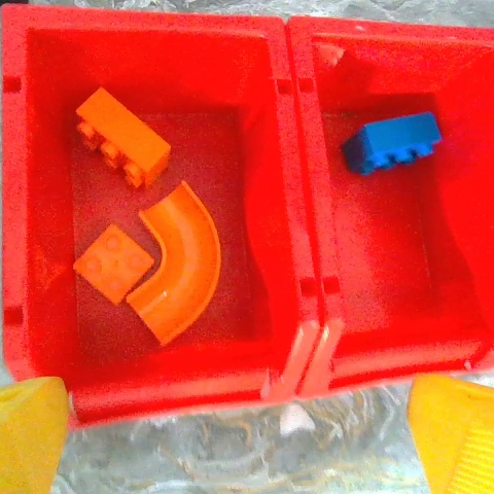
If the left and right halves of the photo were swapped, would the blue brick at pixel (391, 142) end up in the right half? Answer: no
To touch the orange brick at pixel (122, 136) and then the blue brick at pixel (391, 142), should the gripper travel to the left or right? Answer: right
